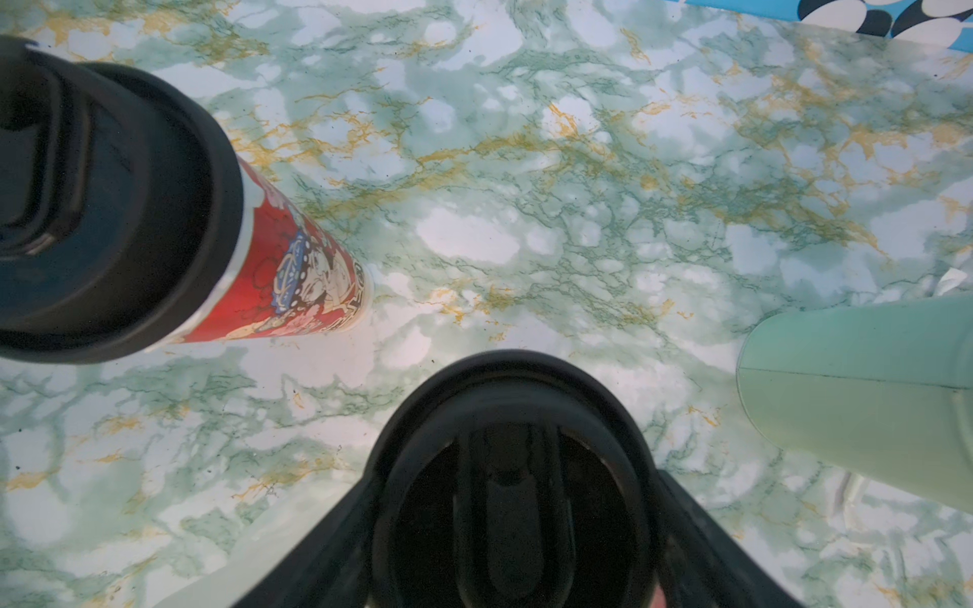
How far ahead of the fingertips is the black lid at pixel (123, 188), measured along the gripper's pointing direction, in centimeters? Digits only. 3.4
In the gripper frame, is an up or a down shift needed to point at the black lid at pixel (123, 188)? up
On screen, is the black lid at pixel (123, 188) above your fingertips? yes
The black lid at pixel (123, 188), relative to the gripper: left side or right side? left
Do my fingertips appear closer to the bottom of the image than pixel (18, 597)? no
